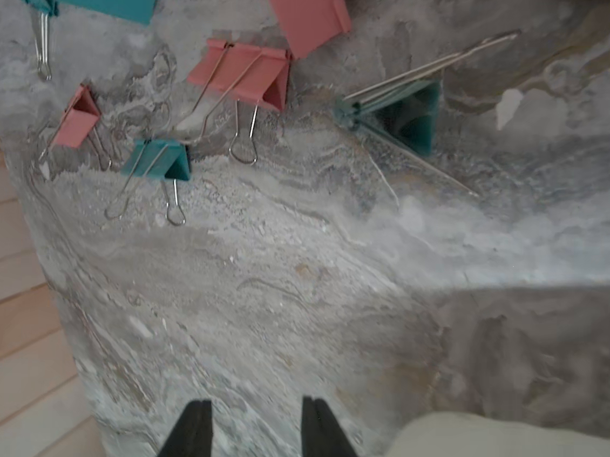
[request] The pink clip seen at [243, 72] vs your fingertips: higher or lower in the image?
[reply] higher
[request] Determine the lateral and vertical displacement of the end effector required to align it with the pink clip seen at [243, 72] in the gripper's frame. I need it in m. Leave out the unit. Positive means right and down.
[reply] -0.009, -0.066
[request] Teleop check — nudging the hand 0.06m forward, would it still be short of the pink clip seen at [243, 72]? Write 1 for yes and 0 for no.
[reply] 1
